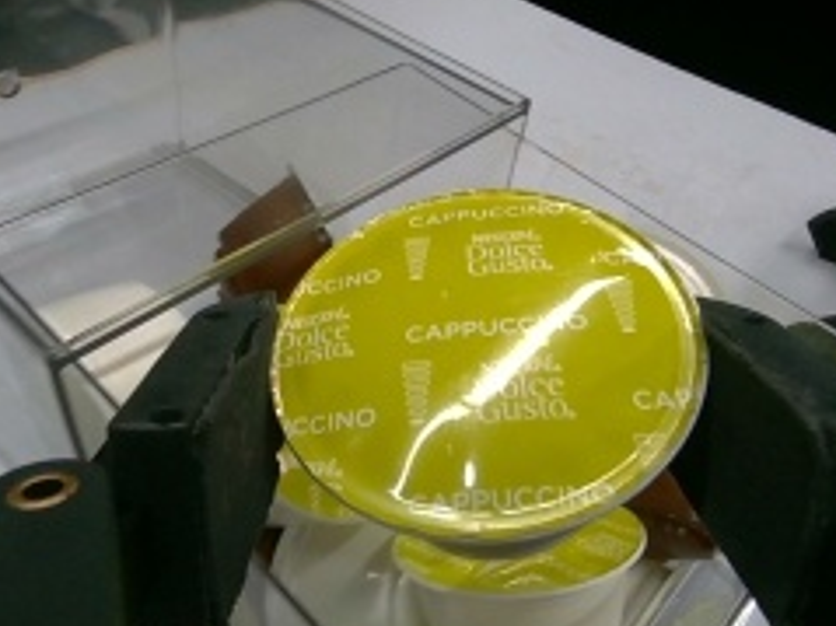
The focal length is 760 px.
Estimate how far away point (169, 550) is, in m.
0.074
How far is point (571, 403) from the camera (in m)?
0.086
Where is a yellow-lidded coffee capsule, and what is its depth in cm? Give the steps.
Pixel: (487, 368)
Opposite edges: (274, 368), (704, 368)
Size in the image = 704 - 274 = 430 px
Physical size ~ 5.1 cm
Depth = focal length * physical size / size in the image = 760 * 5.1 / 430 = 9.0 cm
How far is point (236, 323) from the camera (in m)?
0.092
